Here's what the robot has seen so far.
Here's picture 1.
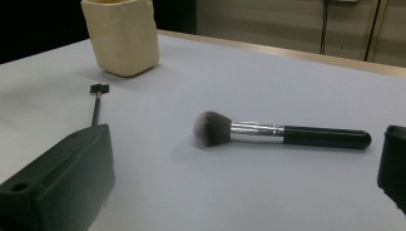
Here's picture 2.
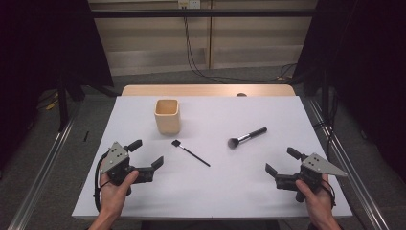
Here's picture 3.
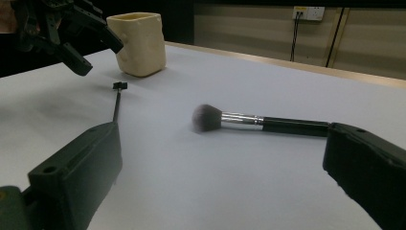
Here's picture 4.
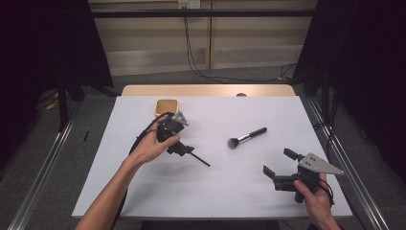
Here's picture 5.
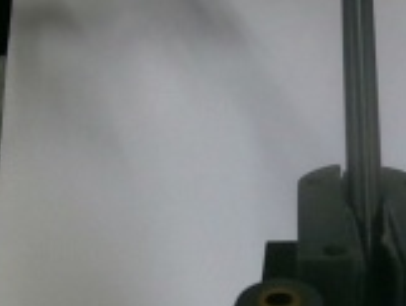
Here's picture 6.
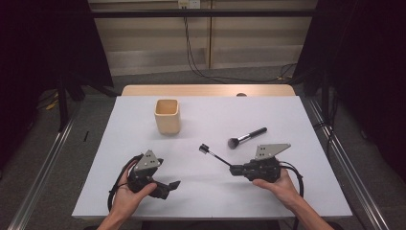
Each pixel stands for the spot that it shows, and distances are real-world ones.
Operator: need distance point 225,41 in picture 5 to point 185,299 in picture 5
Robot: That's roughly 5.8 inches.
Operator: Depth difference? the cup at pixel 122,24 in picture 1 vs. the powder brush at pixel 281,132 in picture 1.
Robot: It's 5.1 inches farther away.
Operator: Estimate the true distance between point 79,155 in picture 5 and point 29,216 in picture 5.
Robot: approx 1.3 inches
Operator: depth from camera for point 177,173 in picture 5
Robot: Roughly 8.7 inches from the viewpoint.
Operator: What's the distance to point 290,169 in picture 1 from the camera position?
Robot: About 9.0 inches from the camera.
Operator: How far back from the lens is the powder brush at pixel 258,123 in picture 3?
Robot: 9.8 inches or so.
